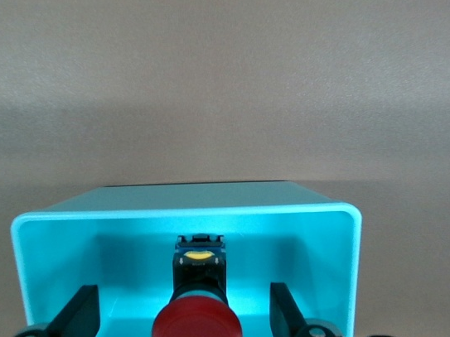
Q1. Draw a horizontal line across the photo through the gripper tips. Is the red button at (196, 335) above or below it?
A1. Below.

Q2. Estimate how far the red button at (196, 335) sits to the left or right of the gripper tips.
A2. 7 millimeters to the right.

